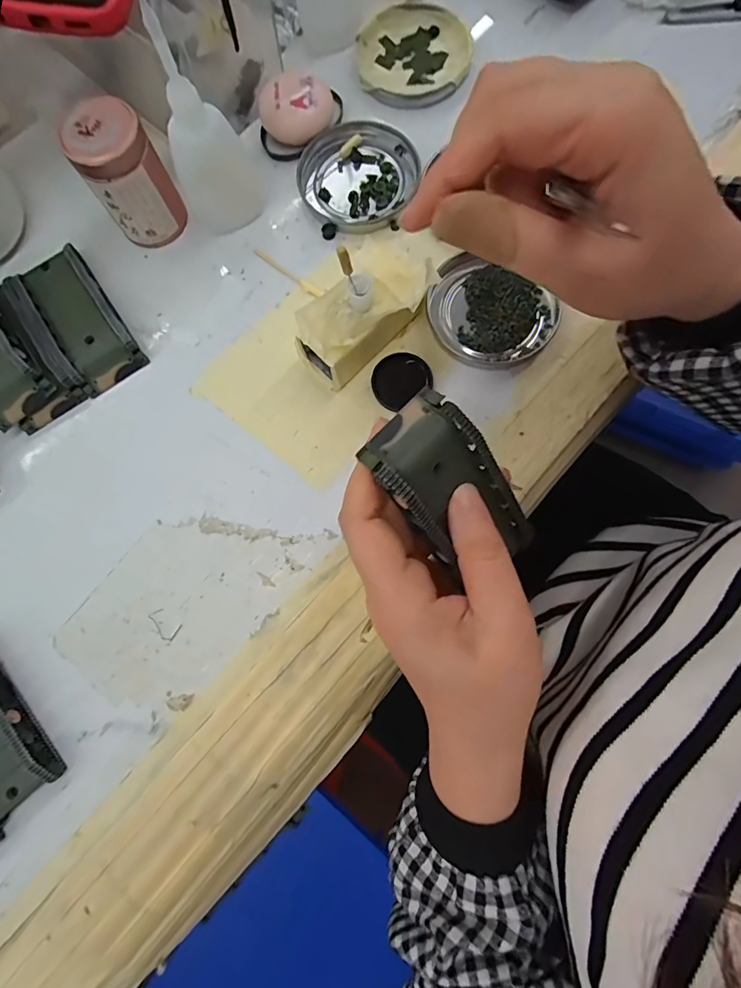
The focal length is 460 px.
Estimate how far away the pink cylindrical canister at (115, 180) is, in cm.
28.0
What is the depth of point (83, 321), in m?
0.28
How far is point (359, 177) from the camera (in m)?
0.30
